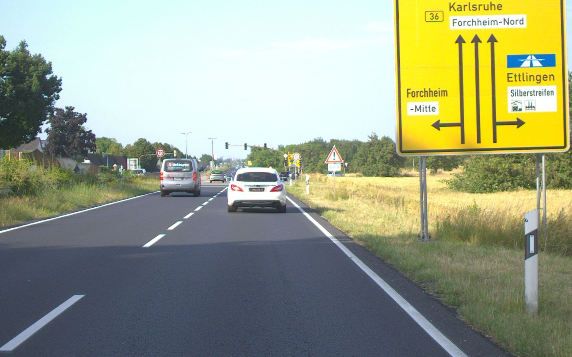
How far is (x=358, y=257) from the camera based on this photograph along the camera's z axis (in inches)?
745

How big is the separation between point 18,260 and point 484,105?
10.2 metres

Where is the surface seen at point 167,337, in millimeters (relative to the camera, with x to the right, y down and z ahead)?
(-1032, 1374, 10237)

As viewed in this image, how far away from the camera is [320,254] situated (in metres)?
19.6

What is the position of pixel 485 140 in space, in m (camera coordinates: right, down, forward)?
(4.01, -0.76, 23.83)

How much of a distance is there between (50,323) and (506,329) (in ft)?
13.8

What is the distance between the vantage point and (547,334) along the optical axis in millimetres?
10135

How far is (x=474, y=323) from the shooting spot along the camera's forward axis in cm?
1155

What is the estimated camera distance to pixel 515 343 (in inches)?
385

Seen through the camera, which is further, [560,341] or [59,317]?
[59,317]

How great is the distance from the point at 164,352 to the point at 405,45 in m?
15.3

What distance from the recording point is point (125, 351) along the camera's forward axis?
9409mm

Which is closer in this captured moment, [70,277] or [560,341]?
[560,341]

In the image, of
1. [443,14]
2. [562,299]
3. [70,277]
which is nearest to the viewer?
[562,299]

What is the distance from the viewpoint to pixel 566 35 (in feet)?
78.3

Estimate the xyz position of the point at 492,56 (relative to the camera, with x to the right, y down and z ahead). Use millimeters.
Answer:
(4168, -2436, 23812)

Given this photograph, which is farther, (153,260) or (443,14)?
(443,14)

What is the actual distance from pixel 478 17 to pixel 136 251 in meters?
8.66

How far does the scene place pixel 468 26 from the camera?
78.0 ft

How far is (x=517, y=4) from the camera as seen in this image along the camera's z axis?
23808mm

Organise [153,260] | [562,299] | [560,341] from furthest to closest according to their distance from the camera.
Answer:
[153,260] → [562,299] → [560,341]

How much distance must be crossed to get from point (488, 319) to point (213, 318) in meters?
2.66

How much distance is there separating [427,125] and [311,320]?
42.2ft
